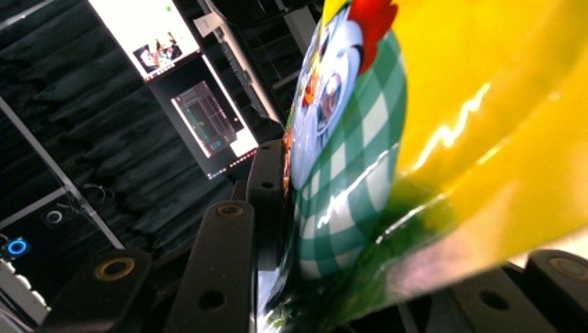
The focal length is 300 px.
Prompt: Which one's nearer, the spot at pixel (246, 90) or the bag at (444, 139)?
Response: The bag at (444, 139).

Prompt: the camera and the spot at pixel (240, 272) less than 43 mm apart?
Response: Nope.

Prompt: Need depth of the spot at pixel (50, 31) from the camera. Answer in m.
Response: 2.002 m.

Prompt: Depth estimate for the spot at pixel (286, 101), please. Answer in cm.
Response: 194.1 cm.

